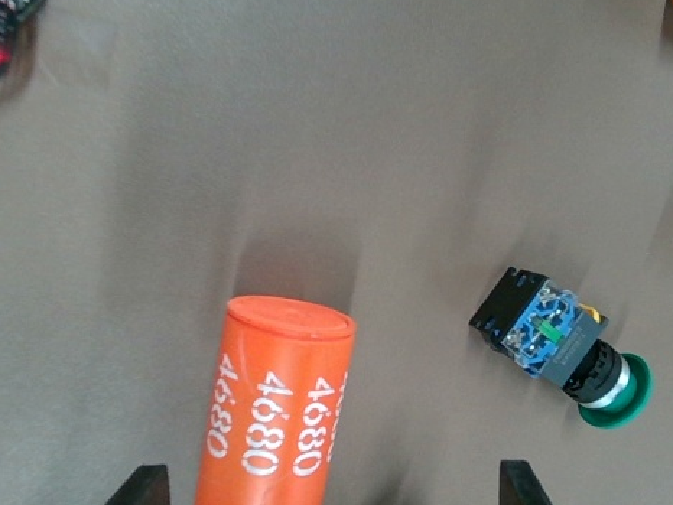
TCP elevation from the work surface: 6.7cm
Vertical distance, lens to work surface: 21.3cm
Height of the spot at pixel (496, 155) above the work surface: 0.0cm
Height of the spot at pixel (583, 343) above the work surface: 2.8cm
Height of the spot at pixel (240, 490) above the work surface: 3.8cm
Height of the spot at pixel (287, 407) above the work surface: 4.1cm
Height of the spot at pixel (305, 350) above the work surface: 4.1cm
